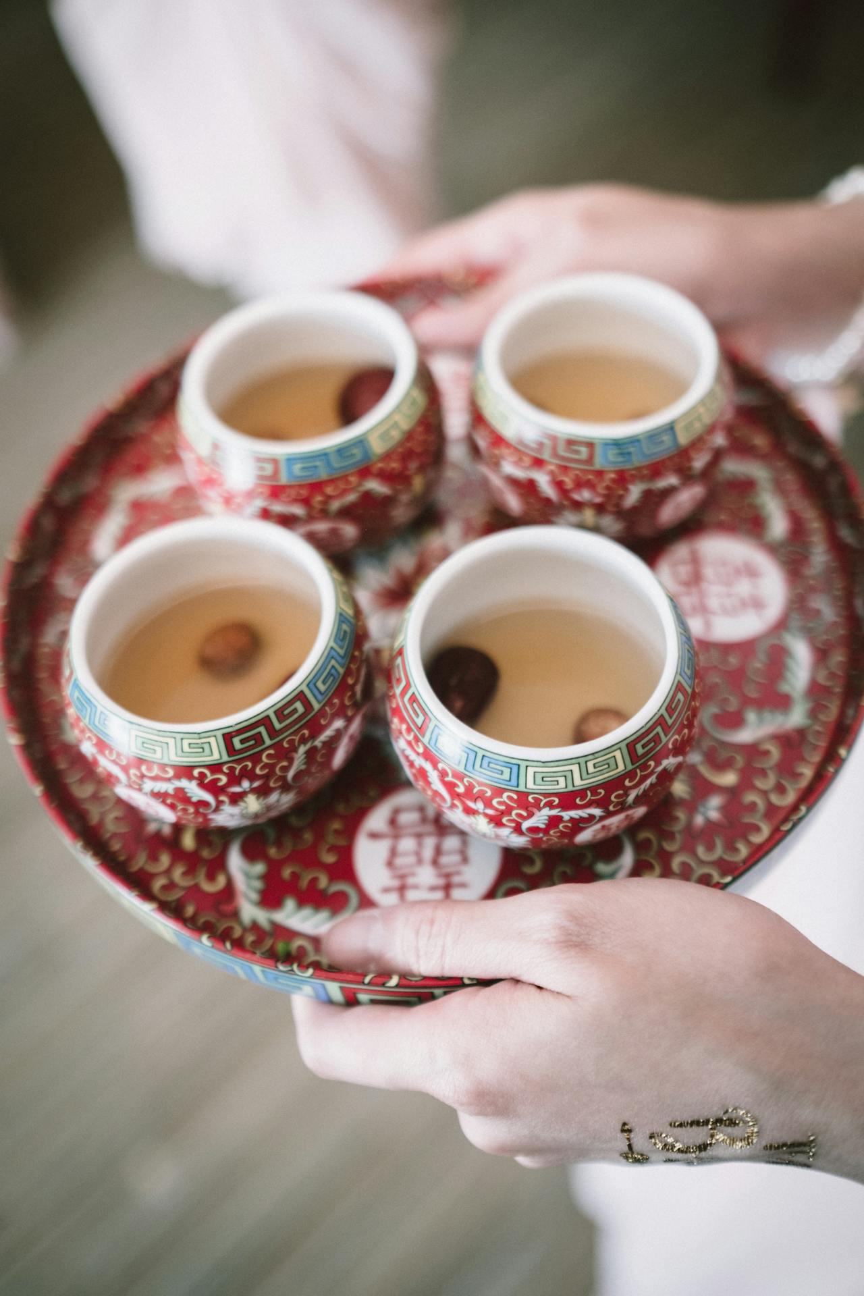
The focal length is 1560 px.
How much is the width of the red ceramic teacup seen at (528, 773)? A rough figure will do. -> Roughly 0.07 meters
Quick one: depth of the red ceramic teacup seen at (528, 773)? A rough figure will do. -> Roughly 0.34 meters
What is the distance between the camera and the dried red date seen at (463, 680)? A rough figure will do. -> Roughly 0.38 meters
